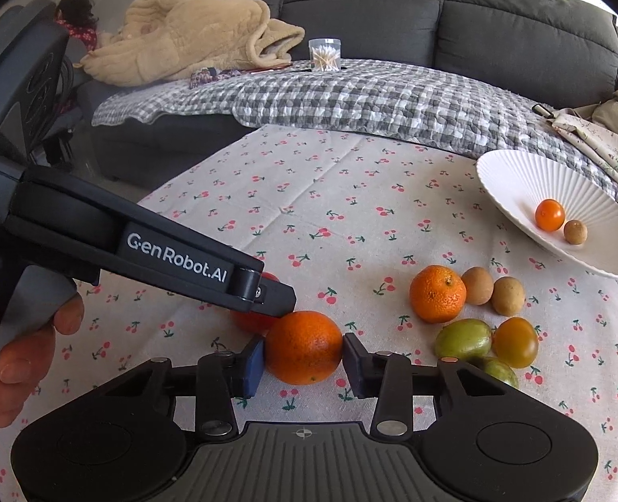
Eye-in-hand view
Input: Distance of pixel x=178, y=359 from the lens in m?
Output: 0.175 meters
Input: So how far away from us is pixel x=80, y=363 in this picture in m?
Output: 0.170 meters
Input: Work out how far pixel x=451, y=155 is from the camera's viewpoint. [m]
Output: 0.359 meters
